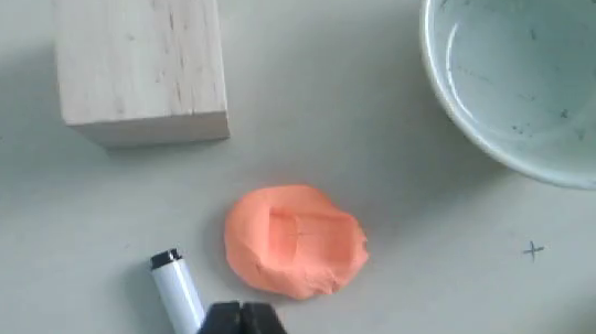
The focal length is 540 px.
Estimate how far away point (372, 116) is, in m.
0.257
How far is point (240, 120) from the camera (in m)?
0.257
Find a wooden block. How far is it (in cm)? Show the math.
Pixel: (138, 35)
Edges: (57, 58), (219, 46)
Apparent size = sqrt((219 - 57)^2 + (58 - 46)^2) = 162 px
True size: about 5.9 cm
Distance = focal length * true size / apparent size = 540 * 5.9 / 162 = 19.7 cm
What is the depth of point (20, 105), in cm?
25.7
